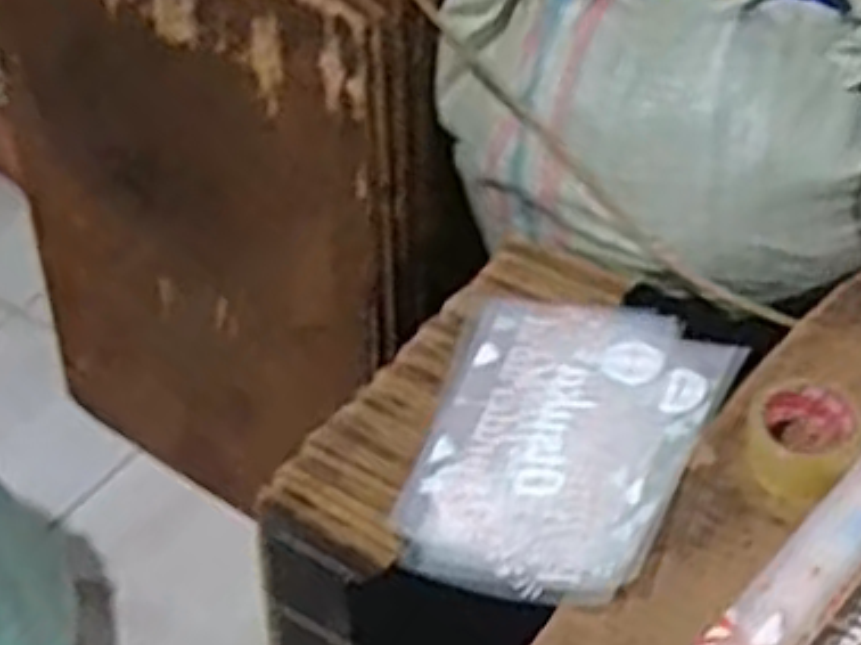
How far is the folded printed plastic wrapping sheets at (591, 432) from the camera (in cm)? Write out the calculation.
Endpoints: (623, 306), (498, 598)
Real size ≈ 27.3 cm
Size in the image = √((623 − 498)² + (598 − 306)²) = 318 px
Focal length ≈ 1290 px
Depth = focal length × real size ÷ size in the image = 1290 × 27.3 ÷ 318 = 110.7 cm
